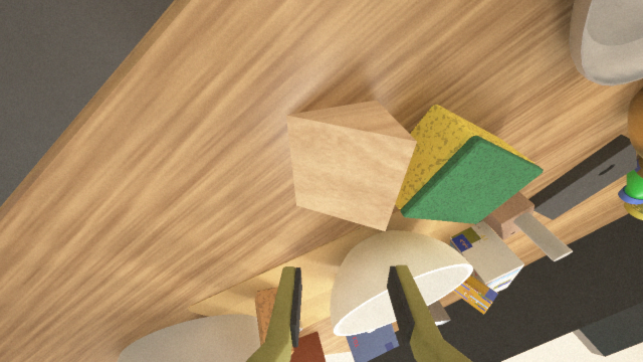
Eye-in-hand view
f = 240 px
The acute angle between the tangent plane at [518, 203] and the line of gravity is 0°.
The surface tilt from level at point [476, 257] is 90°.
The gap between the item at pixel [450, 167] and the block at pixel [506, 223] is 3.9 inches.
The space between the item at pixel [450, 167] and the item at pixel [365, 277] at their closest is 1.2 inches.
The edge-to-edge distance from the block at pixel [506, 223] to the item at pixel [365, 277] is 2.9 inches.
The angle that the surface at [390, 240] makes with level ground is 51°.
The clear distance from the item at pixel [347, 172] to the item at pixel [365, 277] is 1.9 inches.
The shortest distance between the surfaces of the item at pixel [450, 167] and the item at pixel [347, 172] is 0.4 inches.
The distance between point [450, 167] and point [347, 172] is 2.2 inches.
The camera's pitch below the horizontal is 41°.
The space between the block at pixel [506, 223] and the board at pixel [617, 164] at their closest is 0.5 inches.
